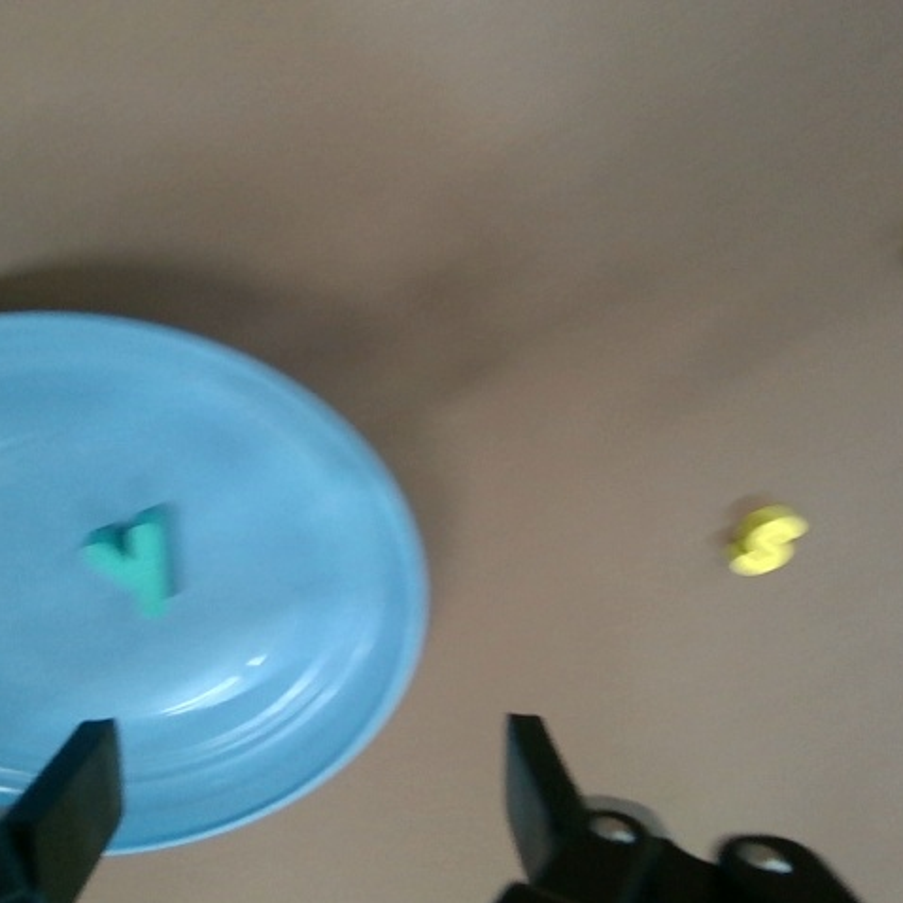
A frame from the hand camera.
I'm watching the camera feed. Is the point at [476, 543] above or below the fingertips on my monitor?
Above.

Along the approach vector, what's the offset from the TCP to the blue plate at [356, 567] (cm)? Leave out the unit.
7.0

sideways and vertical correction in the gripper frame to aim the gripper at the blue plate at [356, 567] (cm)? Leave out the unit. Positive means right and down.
0.9, -2.3

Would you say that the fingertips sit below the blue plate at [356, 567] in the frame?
Yes.

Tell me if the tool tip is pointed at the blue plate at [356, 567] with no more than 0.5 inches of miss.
No.

